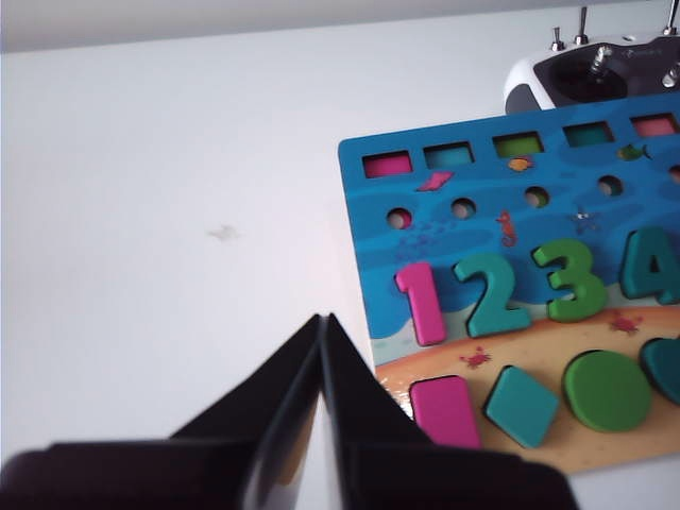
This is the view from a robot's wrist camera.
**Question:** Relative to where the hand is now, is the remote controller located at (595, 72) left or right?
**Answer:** Right.

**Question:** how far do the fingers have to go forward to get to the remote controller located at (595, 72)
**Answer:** 22.5 centimetres.

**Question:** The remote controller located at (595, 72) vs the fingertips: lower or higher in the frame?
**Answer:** Higher.

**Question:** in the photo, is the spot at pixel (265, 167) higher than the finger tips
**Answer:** Yes.

